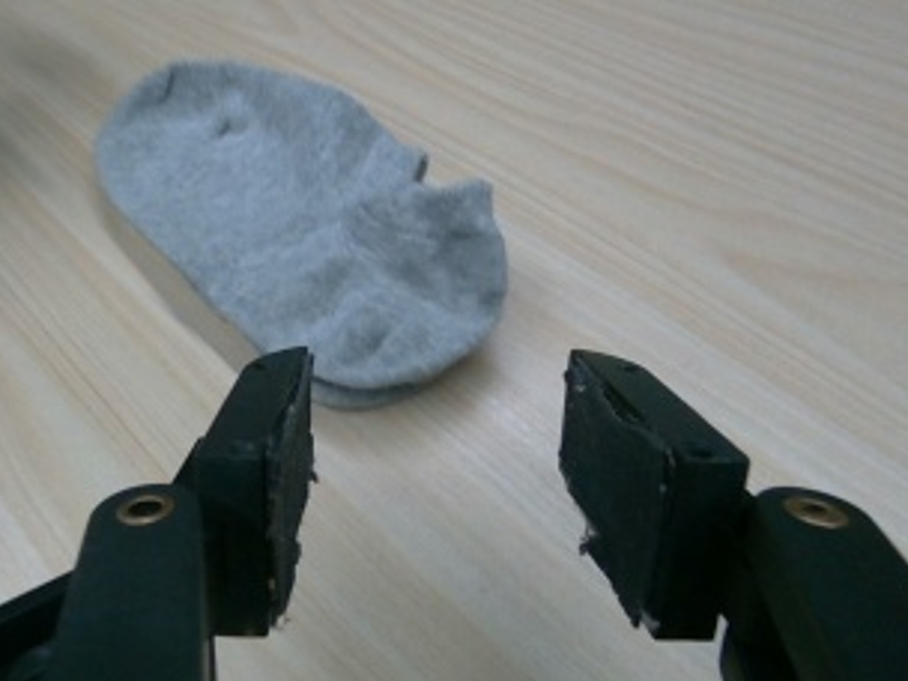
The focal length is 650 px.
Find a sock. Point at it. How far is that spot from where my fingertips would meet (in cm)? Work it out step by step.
Where the fingertips would meet: pixel (432, 395), depth ~ 11.2 cm
Sock: pixel (300, 225), depth ~ 20.3 cm
Ahead = object depth - fingertip depth = 20.3 - 11.2 = 9.1 cm
Right of the fingertips ~ -3.4 cm
Down from the fingertips ~ -4.8 cm
Total distance = sqrt(ahead**2 + right**2 + down**2) = sqrt(9.1**2 + (-3.4)**2 + (-4.8)**2) = 10.8 cm
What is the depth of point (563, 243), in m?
0.207
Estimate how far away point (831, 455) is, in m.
0.162
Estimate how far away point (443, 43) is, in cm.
27.2
